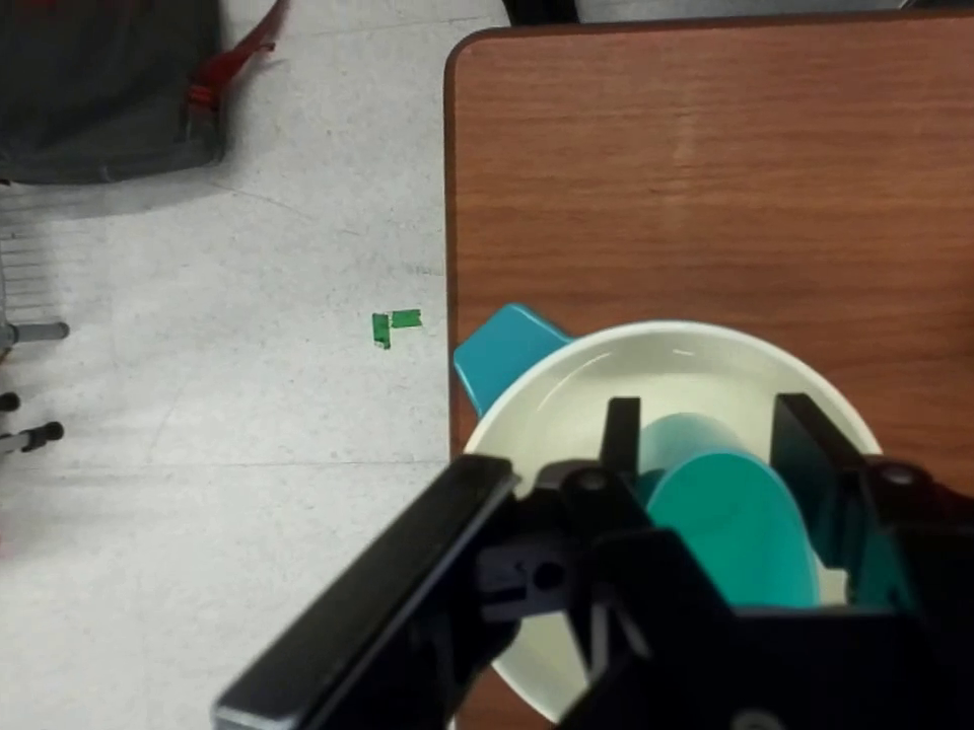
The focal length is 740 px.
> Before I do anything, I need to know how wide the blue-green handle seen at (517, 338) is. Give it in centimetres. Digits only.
1.8
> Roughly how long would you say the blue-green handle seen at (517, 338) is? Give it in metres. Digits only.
0.031
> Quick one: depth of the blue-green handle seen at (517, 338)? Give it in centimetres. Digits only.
21.4
